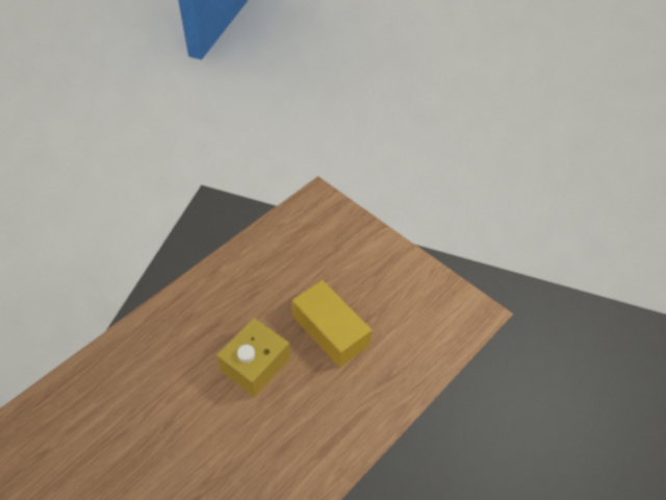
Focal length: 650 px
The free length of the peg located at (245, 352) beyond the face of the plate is 8mm.
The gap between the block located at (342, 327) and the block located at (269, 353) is 42mm.
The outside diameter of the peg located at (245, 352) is 20mm.
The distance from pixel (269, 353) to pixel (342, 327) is 99mm.
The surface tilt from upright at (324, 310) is 90 degrees.
